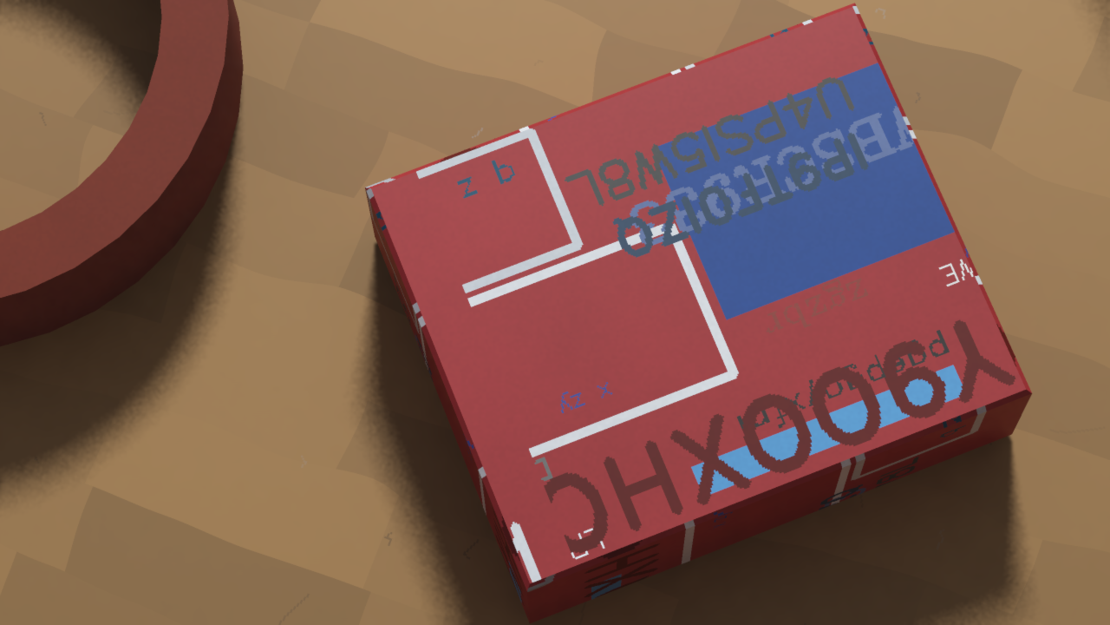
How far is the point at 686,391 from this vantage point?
0.520m

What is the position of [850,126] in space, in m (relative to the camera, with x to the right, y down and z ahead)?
(0.047, -0.030, 0.532)

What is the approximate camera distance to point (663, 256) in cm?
52.6

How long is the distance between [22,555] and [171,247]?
5.7 cm

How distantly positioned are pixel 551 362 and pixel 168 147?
7.2 cm

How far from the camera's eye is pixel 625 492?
0.515 m

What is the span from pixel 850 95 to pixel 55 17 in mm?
138

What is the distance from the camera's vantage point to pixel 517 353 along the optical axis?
20.54 inches

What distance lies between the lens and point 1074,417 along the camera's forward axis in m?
0.546

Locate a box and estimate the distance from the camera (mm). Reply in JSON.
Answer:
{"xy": [695, 311], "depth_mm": 523}

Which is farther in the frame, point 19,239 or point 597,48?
point 597,48

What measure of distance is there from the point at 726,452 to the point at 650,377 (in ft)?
0.055

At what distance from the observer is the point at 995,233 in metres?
0.555

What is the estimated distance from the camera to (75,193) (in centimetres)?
53.3

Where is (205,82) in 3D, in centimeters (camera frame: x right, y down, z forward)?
(-5.7, -3.7, 53.9)

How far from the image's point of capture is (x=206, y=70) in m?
0.539
